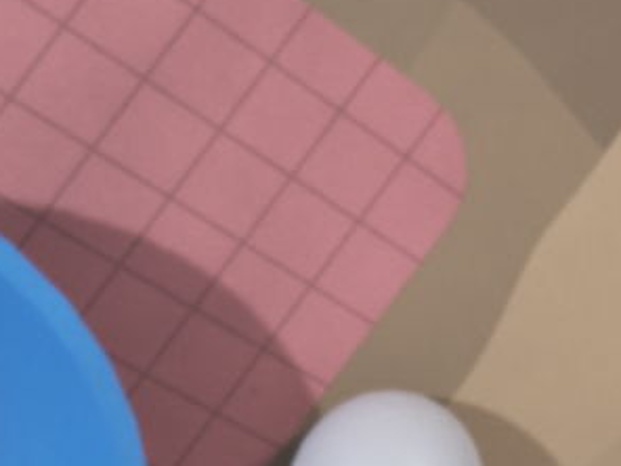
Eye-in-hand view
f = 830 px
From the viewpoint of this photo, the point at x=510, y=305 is 13.8 cm away.
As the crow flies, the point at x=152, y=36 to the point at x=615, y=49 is 7.1 cm.
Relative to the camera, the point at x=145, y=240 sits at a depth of 13.4 cm.
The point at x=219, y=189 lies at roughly 13.2 cm from the camera.
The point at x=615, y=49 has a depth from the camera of 12.7 cm.
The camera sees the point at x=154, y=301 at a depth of 13.6 cm.
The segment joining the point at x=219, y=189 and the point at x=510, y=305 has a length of 5.1 cm.
